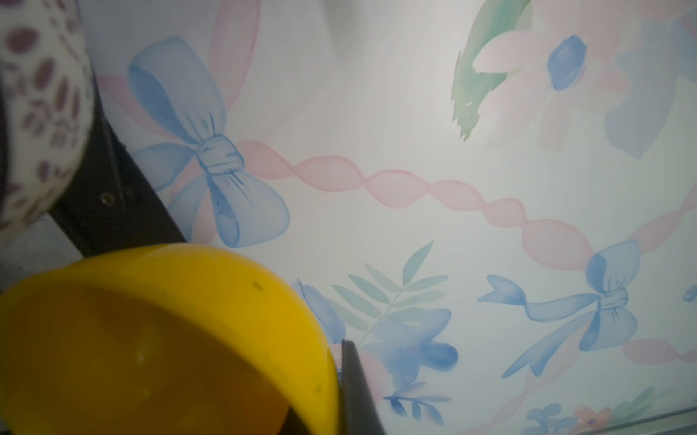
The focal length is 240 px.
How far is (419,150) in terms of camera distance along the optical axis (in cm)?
18.7

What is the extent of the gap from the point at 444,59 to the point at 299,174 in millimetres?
125

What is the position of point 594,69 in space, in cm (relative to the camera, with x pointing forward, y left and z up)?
(17.2, -18.8, 9.8)

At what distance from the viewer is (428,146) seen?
0.611 feet

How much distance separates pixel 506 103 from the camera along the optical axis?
178mm

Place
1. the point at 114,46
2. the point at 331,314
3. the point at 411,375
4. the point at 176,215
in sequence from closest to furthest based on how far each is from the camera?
the point at 114,46
the point at 176,215
the point at 331,314
the point at 411,375

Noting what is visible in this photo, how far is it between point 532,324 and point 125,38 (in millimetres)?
425

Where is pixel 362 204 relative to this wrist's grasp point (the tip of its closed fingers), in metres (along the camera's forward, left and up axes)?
(0.107, -0.028, 0.061)

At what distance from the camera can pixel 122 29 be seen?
0.147 metres

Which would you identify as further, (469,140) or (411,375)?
(411,375)

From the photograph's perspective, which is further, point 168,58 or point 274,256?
point 274,256

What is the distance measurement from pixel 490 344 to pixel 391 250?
17.5cm

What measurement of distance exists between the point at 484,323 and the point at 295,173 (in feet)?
0.820

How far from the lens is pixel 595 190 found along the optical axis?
208mm

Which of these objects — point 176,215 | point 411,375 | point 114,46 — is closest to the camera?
point 114,46

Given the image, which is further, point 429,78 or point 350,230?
point 350,230

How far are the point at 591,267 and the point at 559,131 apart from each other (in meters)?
0.147

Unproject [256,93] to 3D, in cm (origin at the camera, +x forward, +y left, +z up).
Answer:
(16.5, 5.0, 7.9)

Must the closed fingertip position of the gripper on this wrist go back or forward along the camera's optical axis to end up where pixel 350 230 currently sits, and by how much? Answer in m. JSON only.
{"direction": "forward", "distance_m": 0.116}

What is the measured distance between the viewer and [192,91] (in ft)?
0.531

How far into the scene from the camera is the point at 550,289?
0.249 meters

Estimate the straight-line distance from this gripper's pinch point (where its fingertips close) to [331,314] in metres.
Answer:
0.155

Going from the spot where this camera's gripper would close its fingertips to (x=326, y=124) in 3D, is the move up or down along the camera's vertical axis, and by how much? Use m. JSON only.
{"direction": "up", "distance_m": 0.113}

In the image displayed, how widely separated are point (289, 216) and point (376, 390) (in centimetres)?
23.8

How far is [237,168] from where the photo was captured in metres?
0.183

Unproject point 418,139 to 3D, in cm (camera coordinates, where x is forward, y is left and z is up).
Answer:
(18.4, -6.7, 5.6)

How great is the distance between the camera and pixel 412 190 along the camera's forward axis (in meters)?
0.199
